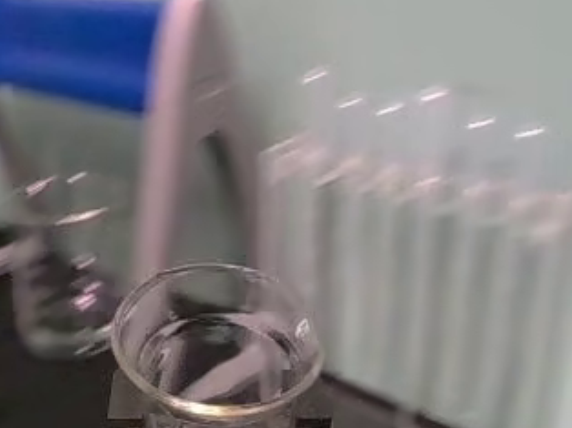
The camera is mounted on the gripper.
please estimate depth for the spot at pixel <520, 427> about 18.1 inches
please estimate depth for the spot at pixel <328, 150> about 16.1 inches
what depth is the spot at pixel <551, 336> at about 16.9 inches
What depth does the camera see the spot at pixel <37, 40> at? about 18.0 inches
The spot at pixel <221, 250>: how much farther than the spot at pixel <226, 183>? about 3.9 inches
